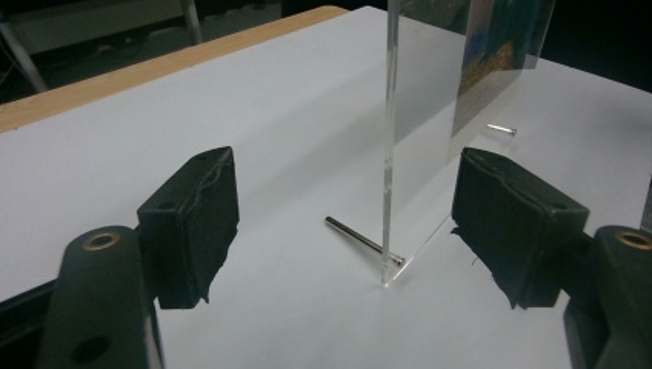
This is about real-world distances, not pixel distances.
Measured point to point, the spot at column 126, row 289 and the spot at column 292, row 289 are 17.5 centimetres apart.
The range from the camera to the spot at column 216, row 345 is 19.5 centimetres.
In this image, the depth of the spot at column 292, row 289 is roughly 22.4 centimetres.
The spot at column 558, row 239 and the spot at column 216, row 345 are 18.8 centimetres apart.
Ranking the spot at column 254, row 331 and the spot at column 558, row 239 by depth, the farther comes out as the spot at column 254, row 331.
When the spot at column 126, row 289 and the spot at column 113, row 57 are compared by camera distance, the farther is the spot at column 113, row 57.
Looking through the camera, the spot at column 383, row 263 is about 22.1 centimetres away.
